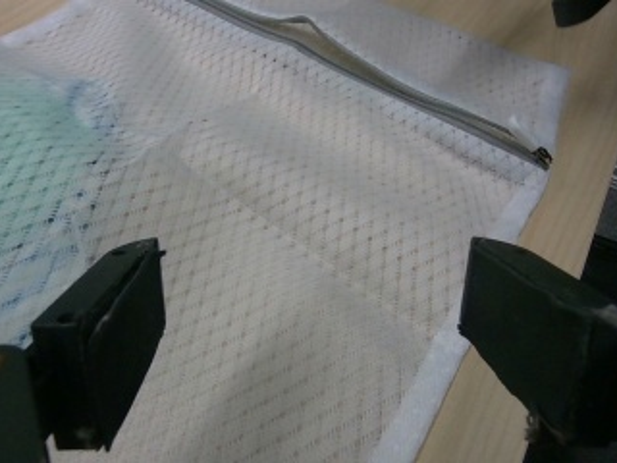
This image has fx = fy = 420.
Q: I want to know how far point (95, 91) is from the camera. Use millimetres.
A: 202 millimetres
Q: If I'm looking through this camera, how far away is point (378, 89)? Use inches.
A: 9.0 inches
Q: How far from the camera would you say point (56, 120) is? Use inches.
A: 6.7 inches
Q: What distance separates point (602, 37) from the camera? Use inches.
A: 11.2 inches
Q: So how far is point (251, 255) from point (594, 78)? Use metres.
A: 0.237 metres
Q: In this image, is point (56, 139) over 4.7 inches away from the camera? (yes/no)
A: yes
